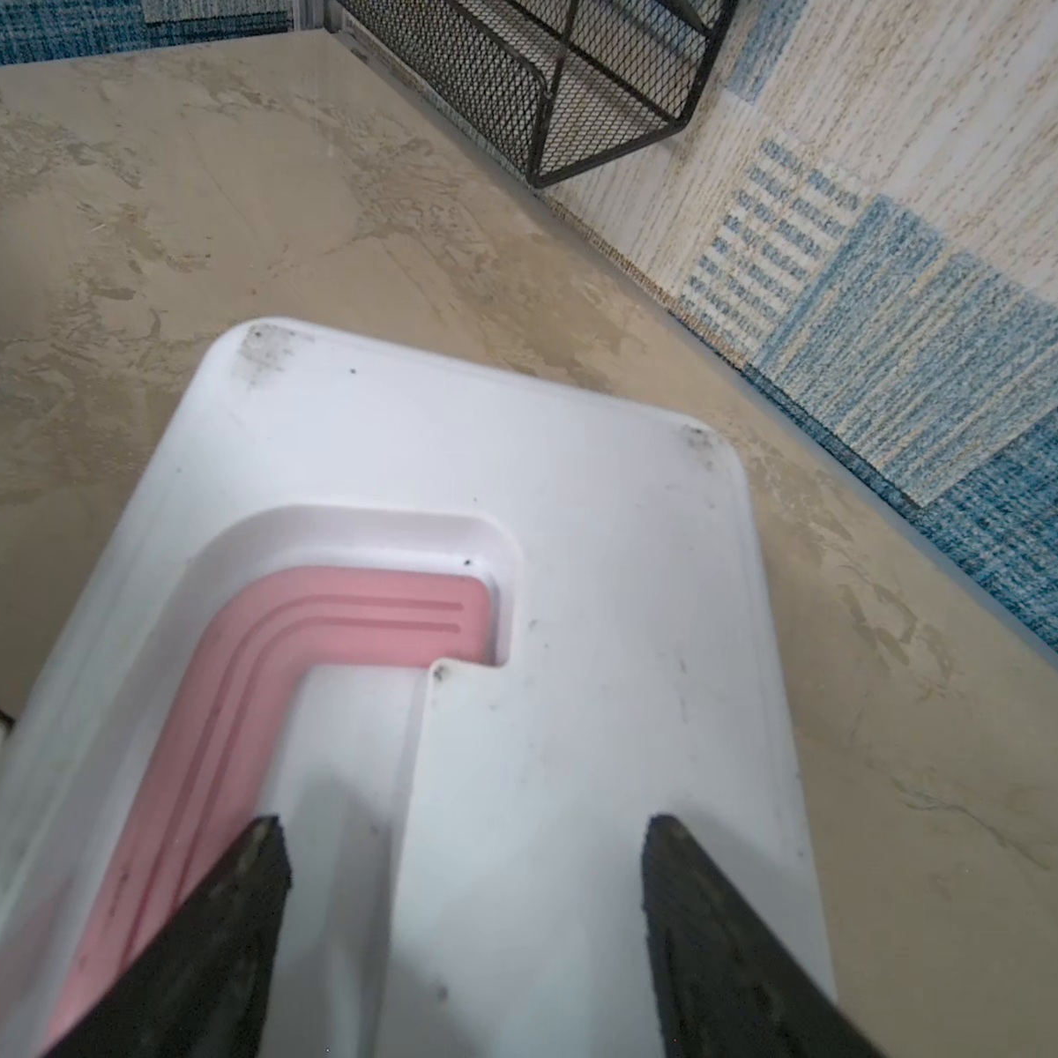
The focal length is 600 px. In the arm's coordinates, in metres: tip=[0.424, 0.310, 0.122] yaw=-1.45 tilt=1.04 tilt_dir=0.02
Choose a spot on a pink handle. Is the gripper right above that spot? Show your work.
Pink handle: pixel (265, 678)
Where the gripper would land: (454, 864)
Gap right in the image ≈ -0.035 m
Gap up in the image ≈ 0.030 m
Image right, in the arm's axes = (cos(yaw), sin(yaw)) = (cos(-1.45), sin(-1.45)) = (0.121, -0.993)
Image up, in the arm's axes = (-sin(yaw), cos(yaw)) = (0.993, 0.121)
Move = gap right × image right + gap up × image up = -0.035 × (0.121, -0.993) + 0.030 × (0.993, 0.121) = (0.026, 0.038) m
New position = tip + move = (0.424, 0.310) + (0.026, 0.038) = (0.450, 0.348) m
Length of the move = √(0.026² + 0.038²) = 0.046 m
Lined up (within 0.02 m)? 0.046 ≥ 0.02, so no
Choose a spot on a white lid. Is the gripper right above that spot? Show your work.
White lid: pixel (614, 569)
Where the gripper would land: (454, 864)
Gap right in the image ≈ 0.035 m
Gap up in the image ≈ 0.052 m
Image right, in the arm's axes = (cos(yaw), sin(yaw)) = (cos(-1.45), sin(-1.45)) = (0.121, -0.993)
Image up, in the arm's axes = (-sin(yaw), cos(yaw)) = (0.993, 0.121)
Move = gap right × image right + gap up × image up = 0.035 × (0.121, -0.993) + 0.052 × (0.993, 0.121) = (0.056, -0.028) m
New position = tip + move = (0.424, 0.310) + (0.056, -0.028) = (0.480, 0.282) m
Length of the move = √(0.056² + (-0.028)²) = 0.063 m
Lined up (within 0.02 m)? 0.063 ≥ 0.02, so no
